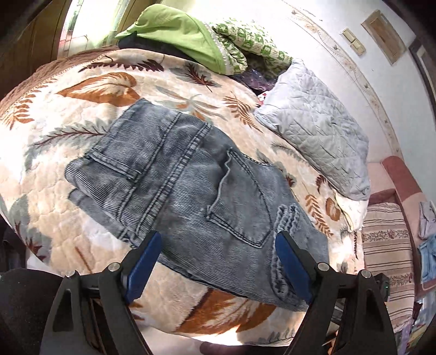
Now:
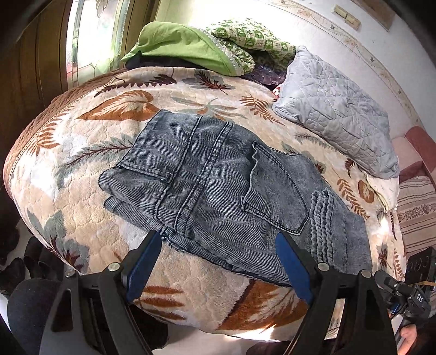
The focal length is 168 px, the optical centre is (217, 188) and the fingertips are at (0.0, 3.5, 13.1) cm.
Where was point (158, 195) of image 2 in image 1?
[124, 196]
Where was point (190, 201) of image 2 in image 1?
[155, 205]
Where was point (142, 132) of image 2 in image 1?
[117, 120]
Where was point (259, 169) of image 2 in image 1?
[230, 178]
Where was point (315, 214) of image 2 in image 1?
[279, 228]
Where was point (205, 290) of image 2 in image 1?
[164, 294]
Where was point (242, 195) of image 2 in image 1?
[208, 204]
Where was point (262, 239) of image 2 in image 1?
[223, 251]
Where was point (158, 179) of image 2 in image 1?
[125, 177]
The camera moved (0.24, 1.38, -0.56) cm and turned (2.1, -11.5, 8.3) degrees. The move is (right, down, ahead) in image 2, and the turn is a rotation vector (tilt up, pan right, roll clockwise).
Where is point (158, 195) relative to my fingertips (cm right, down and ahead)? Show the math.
Match in image 1: (124, 196)
Lens distortion: too large to triangulate
Estimated depth ≈ 13.9 cm
Right of the camera = (x - centre x) × depth / focal length = (158 - 217) × 13.9 / 168 = -4.9 cm
Down from the camera = (y - centre y) × depth / focal length = (195 - 188) × 13.9 / 168 = 0.6 cm
Offset = (right, down, depth) - fingertips = (-4.9, 0.6, 13.9) - (0.0, 3.5, 13.1) = (-4.9, -2.9, 0.8) cm
Would the fingertips close on that exact spot? no
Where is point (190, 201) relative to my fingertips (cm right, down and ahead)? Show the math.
Match in image 1: (155, 205)
Lens distortion: too large to triangulate
Estimated depth ≈ 15.0 cm
Right of the camera = (x - centre x) × depth / focal length = (190 - 217) × 15.0 / 168 = -2.4 cm
Down from the camera = (y - centre y) × depth / focal length = (201 - 188) × 15.0 / 168 = 1.2 cm
Offset = (right, down, depth) - fingertips = (-2.4, 1.2, 15.0) - (0.0, 3.5, 13.1) = (-2.4, -2.3, 1.9) cm
Would the fingertips close on that exact spot? no
